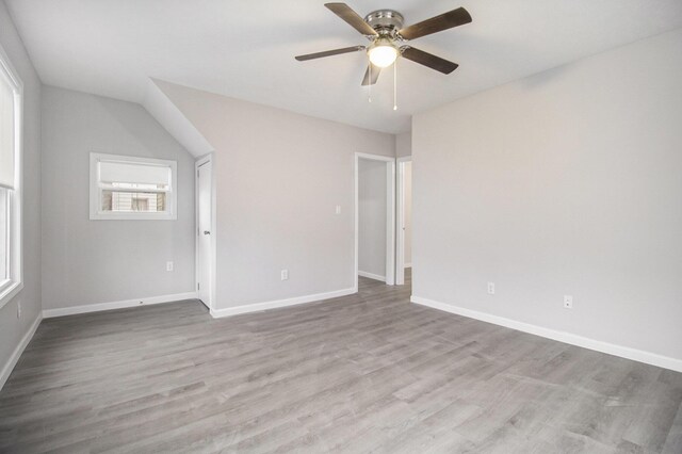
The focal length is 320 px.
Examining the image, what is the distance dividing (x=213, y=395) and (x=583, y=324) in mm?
3091

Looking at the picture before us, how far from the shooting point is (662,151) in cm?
245

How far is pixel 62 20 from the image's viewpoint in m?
2.33

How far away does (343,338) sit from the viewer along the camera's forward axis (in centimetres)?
307

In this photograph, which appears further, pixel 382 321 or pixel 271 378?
pixel 382 321

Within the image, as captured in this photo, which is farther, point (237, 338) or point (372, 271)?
point (372, 271)

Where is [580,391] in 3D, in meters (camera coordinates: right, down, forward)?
(1.60, 1.10, 2.15)

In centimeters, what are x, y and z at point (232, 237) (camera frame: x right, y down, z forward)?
(-127, 12, 379)

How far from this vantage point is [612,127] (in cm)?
268

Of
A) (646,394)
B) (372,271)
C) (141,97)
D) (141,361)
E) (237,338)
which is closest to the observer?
(646,394)

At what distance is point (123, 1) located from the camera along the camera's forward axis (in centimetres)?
210

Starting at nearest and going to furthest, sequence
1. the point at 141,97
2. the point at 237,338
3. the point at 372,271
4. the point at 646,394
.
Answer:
the point at 646,394 < the point at 237,338 < the point at 141,97 < the point at 372,271

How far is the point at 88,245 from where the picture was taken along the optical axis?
12.4 ft

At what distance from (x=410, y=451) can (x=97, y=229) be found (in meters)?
4.08

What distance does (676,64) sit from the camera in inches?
94.0

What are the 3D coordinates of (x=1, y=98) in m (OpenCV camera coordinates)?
(-2.38, -0.90, 2.26)

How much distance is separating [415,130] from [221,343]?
3433 millimetres

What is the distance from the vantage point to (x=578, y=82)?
285cm

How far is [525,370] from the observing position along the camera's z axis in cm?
245

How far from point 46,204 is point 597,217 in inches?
216

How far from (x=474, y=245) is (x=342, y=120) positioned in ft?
8.11

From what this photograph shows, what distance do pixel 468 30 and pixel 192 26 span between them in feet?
6.66

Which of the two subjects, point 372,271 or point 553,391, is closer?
point 553,391
